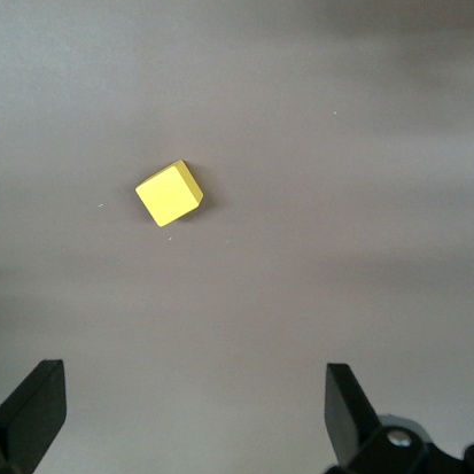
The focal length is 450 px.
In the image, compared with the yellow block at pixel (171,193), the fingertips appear lower.
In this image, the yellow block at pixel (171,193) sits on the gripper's left.
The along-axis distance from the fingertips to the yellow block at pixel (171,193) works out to 298 millimetres.
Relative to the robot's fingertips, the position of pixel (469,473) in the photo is lower.
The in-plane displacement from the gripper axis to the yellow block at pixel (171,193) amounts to 45 millimetres left and 46 millimetres up.
